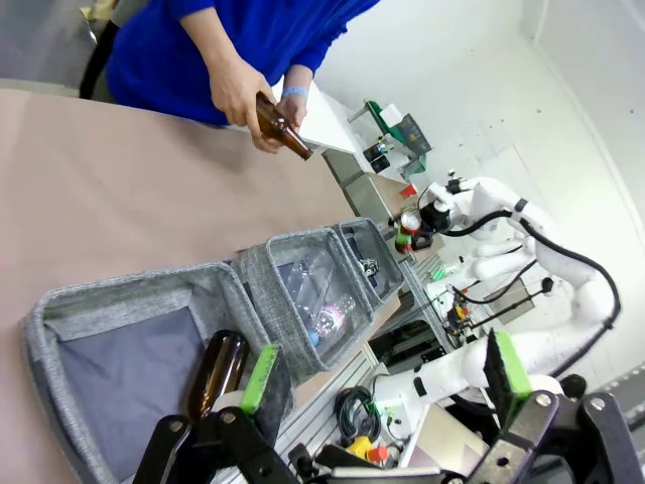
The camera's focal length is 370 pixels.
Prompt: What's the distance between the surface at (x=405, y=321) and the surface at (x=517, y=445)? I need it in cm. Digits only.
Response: 210

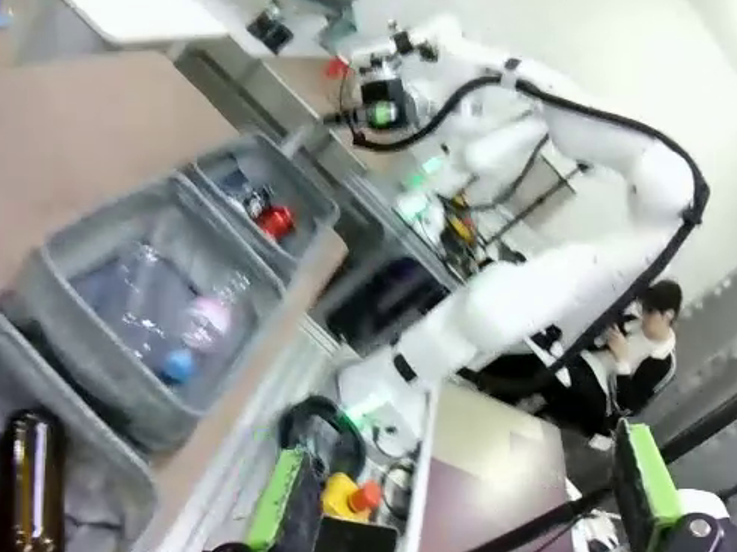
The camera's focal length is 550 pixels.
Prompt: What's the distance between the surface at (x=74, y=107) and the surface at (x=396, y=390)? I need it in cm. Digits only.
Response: 71

